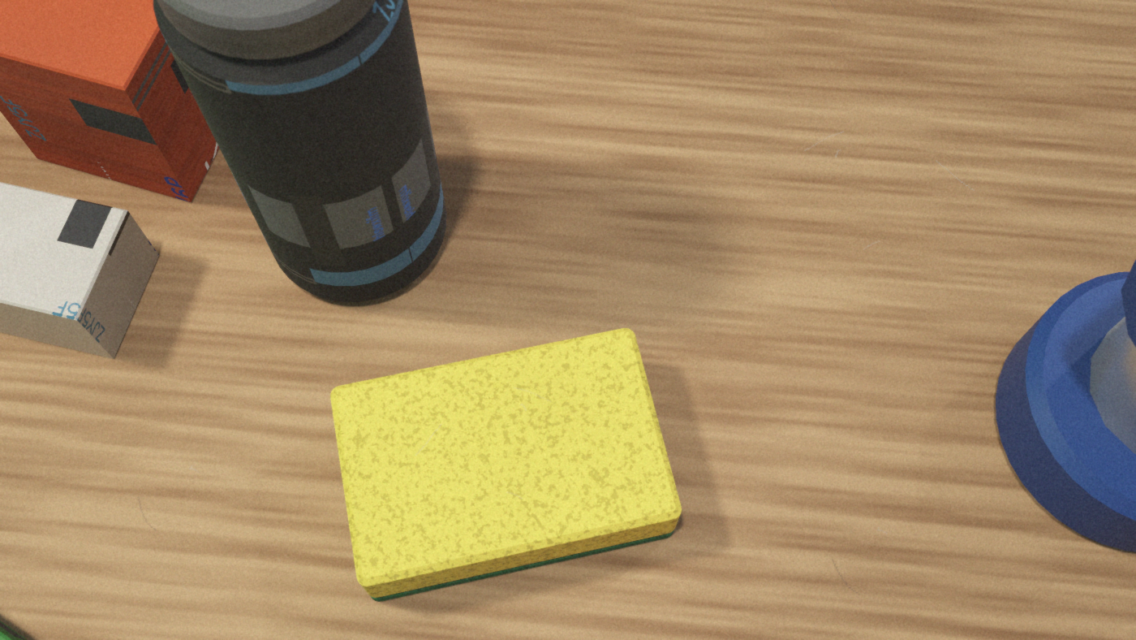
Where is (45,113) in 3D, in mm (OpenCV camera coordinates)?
(-177, -70, 385)

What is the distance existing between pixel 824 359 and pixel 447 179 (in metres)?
0.15

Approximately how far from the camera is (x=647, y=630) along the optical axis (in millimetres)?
355

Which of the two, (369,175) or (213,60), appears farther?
(369,175)

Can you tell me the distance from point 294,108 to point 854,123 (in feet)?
0.76

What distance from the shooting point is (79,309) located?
0.36 m

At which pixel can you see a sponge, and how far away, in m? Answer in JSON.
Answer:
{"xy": [501, 464], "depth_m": 0.348}

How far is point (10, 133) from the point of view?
16.87 inches

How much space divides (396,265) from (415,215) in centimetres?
2.3

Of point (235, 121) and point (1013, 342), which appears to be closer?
point (235, 121)

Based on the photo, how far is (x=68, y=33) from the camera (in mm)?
360

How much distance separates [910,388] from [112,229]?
27.3 centimetres

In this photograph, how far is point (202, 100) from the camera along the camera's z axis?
29.9 cm

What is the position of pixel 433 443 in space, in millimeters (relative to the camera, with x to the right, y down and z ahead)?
(-41, 38, 350)

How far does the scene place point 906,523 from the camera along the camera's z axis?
0.37 metres

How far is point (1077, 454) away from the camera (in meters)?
0.34

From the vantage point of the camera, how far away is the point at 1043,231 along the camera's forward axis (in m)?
0.41

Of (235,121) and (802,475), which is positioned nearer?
(235,121)
